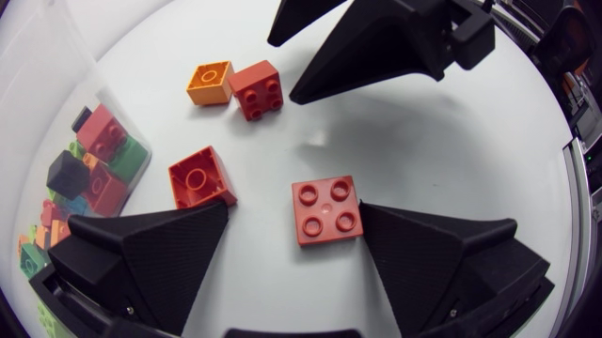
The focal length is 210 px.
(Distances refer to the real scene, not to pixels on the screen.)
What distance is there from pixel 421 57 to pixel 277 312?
14.4 centimetres

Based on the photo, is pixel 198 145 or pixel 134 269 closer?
pixel 134 269

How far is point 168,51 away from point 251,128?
0.201 m

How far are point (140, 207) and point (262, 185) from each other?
96 millimetres

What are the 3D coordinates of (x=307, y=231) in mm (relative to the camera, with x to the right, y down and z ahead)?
(7, 36, 94)

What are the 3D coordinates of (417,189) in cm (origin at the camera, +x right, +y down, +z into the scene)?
(7.9, 2.3, 11.7)

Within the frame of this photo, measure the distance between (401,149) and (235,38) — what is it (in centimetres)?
21.3

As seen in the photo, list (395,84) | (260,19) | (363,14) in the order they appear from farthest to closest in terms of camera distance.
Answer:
(260,19), (395,84), (363,14)

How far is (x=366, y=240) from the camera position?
0.098 metres

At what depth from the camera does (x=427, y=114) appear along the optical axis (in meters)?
0.144

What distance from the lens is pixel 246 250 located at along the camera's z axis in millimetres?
109

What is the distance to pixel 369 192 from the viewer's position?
120mm

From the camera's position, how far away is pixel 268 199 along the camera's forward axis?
0.404ft

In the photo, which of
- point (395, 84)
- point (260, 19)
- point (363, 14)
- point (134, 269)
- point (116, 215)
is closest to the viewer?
point (134, 269)

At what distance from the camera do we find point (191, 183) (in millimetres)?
112

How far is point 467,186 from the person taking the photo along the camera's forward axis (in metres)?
0.112

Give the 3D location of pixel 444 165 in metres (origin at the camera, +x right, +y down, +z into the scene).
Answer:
(0.107, 0.009, 0.122)

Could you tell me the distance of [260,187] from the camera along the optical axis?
0.418ft

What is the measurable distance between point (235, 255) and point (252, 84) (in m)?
0.105

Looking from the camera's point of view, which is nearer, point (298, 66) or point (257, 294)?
point (257, 294)

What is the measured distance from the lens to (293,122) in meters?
0.149

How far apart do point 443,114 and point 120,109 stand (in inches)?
12.89

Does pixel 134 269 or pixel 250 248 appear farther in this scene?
pixel 250 248
